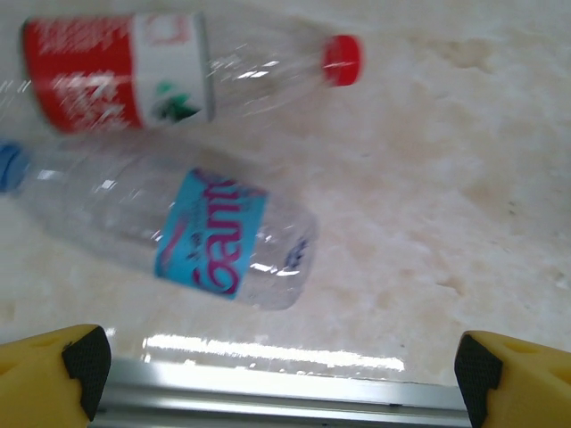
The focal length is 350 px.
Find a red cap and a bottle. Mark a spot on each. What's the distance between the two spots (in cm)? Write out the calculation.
Red cap: at (343, 53), depth ≈ 22.2 cm
Bottle: at (209, 232), depth ≈ 18.2 cm
Offset in the image plane ≈ 13.6 cm
Depth offset = 22.2 - 18.2 = 4.0 cm
Straight-line distance = √(offset in the image plane² + depth offset²) = √(13.6² + 4.0²) = 14.2 cm
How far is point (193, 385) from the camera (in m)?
0.254
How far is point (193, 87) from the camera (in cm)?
19.5
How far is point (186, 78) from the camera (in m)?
0.191
